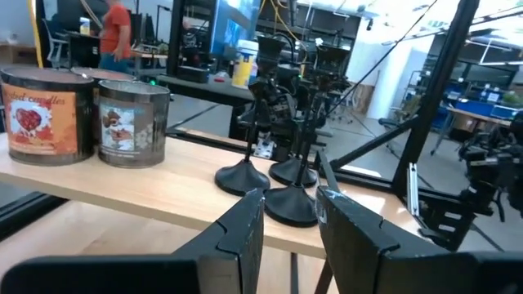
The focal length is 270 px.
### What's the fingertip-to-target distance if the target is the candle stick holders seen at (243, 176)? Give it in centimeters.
The fingertips are 19.7 cm from the candle stick holders seen at (243, 176).

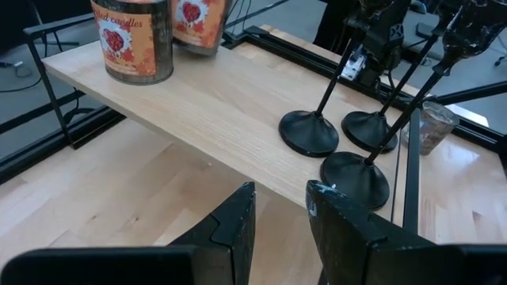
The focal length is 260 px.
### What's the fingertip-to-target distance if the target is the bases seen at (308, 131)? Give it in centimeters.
The fingertips are 16.9 cm from the bases seen at (308, 131).

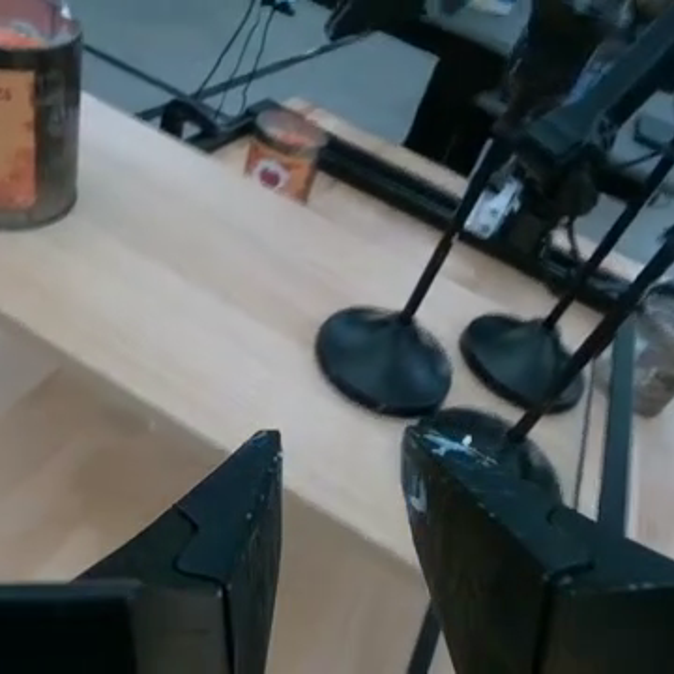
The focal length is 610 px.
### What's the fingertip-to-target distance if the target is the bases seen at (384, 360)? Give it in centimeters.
The fingertips are 17.0 cm from the bases seen at (384, 360).

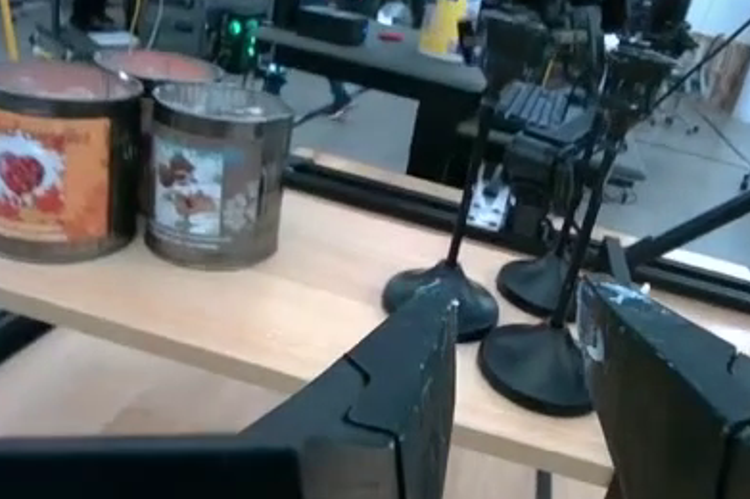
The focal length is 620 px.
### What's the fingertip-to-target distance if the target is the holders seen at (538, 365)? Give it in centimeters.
The fingertips are 20.6 cm from the holders seen at (538, 365).

